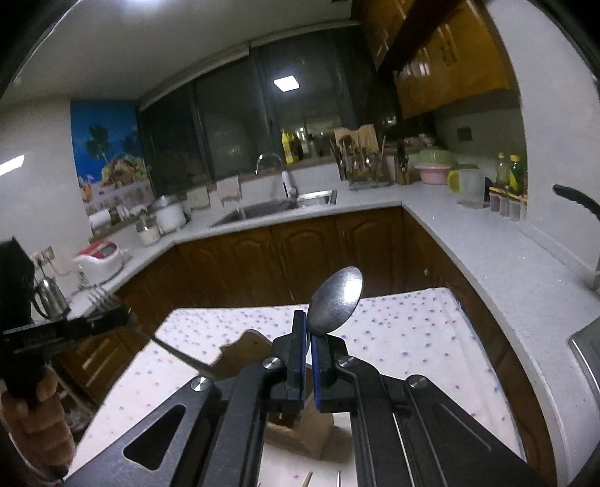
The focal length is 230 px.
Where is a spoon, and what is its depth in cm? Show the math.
Position in the image: (334, 301)
Endpoints: (309, 332), (359, 271)
Apparent size = √((359 − 309)² + (332 − 271)²) = 79 px
Actual size ≈ 3.7 cm
Depth = focal length × actual size / apparent size = 230 × 3.7 / 79 = 10.8 cm
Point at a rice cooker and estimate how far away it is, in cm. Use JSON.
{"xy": [107, 252], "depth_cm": 91.3}
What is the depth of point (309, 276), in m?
1.35
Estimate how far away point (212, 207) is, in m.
1.83
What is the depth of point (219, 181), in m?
1.71
